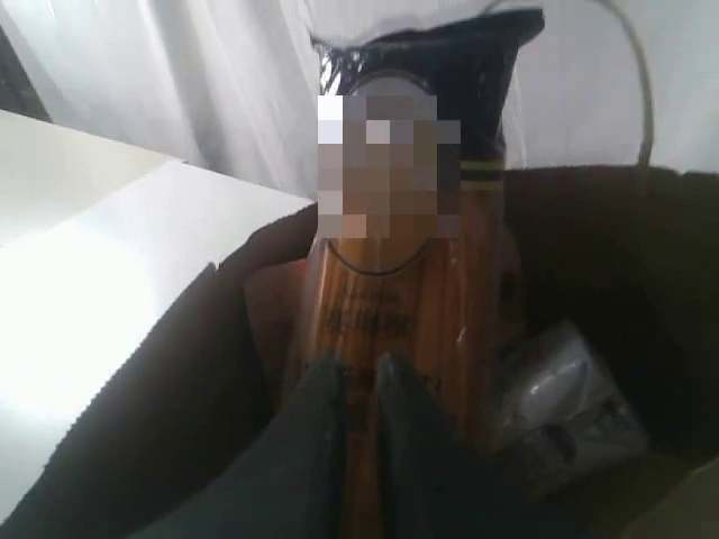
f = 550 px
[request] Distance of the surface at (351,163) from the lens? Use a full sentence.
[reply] Seen from the camera, the surface at (351,163) lies at a depth of 21.4 cm.
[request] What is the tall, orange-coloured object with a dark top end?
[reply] A packet of what looks like spaghetti
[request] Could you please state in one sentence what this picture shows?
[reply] The picture shows a dark gripper in front of a tall packet of what appears to be spaghetti, standing in an open brown bag with other items.
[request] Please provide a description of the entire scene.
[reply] A tall plastic packet of long orange-coloured strands, with a dark top, stands in an open brown bag beside other packaged items. Dark gripper fingers extend from the bottom of the view towards the packet. A pale surface lies to the left, and white fabric hangs in the background.
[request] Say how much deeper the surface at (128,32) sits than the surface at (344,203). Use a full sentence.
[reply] In this image, the surface at (128,32) is behind the surface at (344,203) by roughly 99.8 cm.
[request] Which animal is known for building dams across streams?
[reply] The beaver
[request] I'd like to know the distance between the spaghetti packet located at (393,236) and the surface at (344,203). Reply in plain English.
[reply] Straight-line distance, the spaghetti packet located at (393,236) to the surface at (344,203): 2.4 cm.
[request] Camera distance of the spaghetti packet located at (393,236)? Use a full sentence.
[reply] The distance from the camera to the spaghetti packet located at (393,236) is 20.9 cm.
